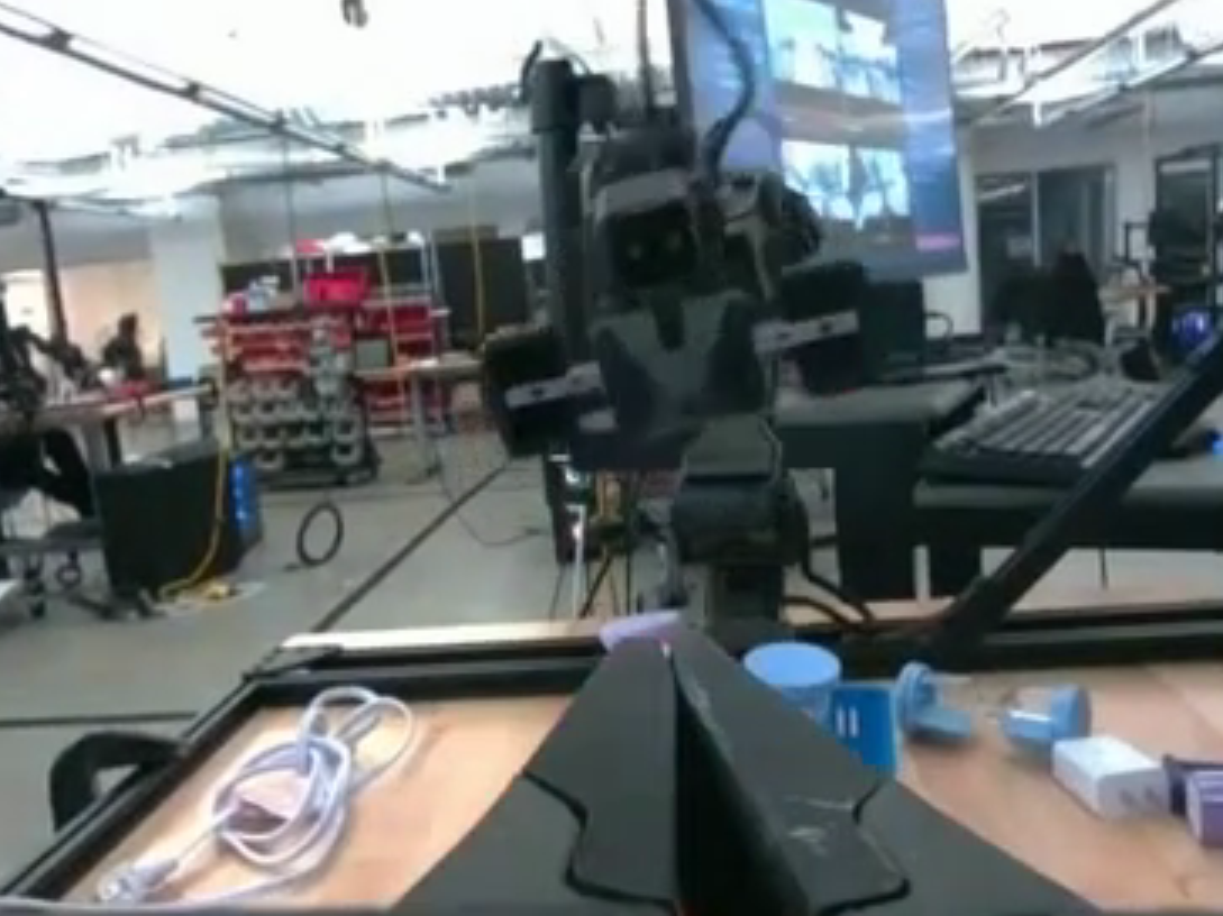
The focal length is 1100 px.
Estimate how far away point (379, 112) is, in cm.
505.4
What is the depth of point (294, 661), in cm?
83.8
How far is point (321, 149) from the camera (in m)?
5.18
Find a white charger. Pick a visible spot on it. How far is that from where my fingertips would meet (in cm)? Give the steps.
Where the fingertips would meet: at (677, 682), depth ≈ 11.0 cm
White charger: at (1110, 772), depth ≈ 53.4 cm
Forward = object depth − fingertip depth = 53.4 − 11.0 = 42.4 cm
Right of the fingertips ≈ 25.3 cm
Down from the fingertips ≈ 11.9 cm
Straight-line distance = √(forward² + right² + down²) = √(42.4² + 25.3² + 11.9²) = 50.8 cm
